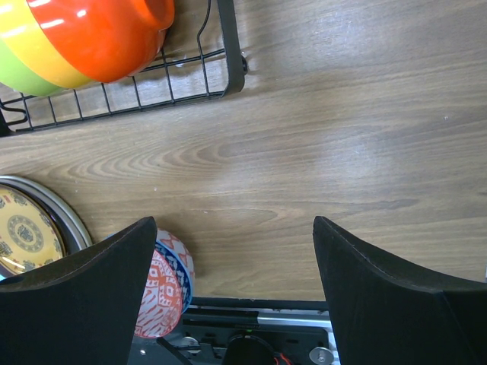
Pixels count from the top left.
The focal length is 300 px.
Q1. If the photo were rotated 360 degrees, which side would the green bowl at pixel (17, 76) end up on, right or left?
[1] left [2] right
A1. [1] left

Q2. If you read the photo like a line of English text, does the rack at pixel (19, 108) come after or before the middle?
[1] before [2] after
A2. [1] before

